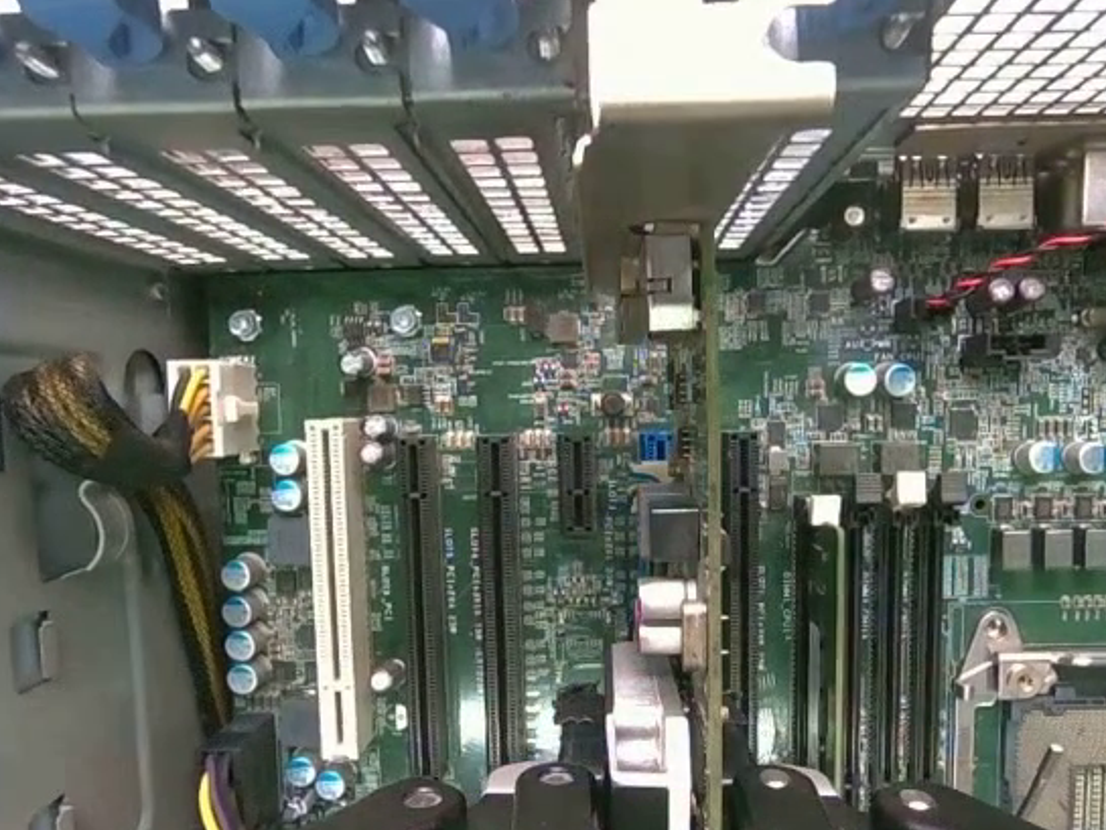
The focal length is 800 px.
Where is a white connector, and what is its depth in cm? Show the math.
Position in the image: (232, 378)
Opposite edges: (213, 360), (213, 457)
Span in pixels = 457 - 360 = 97 px
Actual span: about 2.3 cm
Depth = focal length * actual span / span in pixels = 800 * 2.3 / 97 = 19.0 cm
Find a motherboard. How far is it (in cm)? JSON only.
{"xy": [987, 534], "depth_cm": 20.7}
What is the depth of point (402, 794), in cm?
10.1
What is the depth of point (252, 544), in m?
0.212
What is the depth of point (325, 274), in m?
0.206
